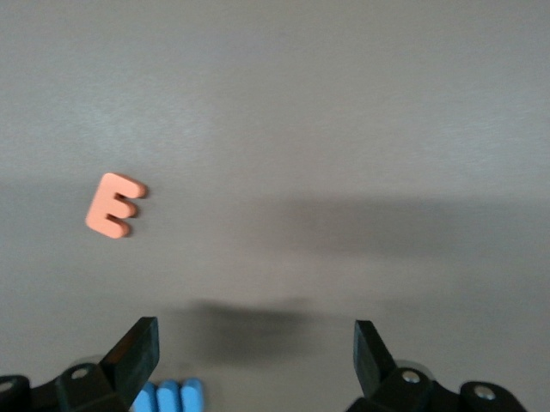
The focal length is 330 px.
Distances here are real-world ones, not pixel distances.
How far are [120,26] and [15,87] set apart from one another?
64mm

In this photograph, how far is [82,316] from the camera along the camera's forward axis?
0.186 meters

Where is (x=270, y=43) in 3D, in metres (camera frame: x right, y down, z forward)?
(-0.004, -0.085, 0.170)

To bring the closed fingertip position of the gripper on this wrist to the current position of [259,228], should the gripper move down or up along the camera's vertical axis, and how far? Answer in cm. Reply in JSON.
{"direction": "up", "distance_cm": 5.2}

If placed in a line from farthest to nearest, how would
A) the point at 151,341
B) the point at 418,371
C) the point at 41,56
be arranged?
the point at 41,56 > the point at 151,341 > the point at 418,371

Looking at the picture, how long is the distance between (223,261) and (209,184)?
4.2 cm

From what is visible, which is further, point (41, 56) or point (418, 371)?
point (41, 56)

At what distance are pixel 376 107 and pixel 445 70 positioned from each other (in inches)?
1.58

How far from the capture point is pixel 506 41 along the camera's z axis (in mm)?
170

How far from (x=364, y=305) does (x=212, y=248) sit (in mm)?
90

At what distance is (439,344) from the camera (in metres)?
0.187

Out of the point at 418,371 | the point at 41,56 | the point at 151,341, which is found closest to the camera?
the point at 418,371

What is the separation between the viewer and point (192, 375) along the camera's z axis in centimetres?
19.0

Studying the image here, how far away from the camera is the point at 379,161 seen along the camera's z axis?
6.93 inches

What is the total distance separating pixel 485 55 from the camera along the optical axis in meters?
0.170

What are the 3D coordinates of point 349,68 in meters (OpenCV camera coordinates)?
(0.037, -0.073, 0.171)

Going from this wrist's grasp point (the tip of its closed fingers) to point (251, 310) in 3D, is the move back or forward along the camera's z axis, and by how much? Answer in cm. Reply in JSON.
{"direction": "forward", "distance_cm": 2.1}

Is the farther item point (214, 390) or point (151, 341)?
point (214, 390)

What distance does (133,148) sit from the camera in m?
0.176

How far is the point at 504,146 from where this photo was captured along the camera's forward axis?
0.175 m

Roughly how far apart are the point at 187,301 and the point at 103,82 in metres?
0.125

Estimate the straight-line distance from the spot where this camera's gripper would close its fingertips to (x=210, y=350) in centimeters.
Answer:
4.1

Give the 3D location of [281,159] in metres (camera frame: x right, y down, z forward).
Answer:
(0.002, -0.027, 0.176)

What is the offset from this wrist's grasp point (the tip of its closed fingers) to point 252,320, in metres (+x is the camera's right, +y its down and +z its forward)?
(-0.004, 0.000, 0.022)

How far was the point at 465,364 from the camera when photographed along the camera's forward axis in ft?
0.618

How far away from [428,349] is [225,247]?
128 millimetres

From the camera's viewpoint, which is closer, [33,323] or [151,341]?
[151,341]
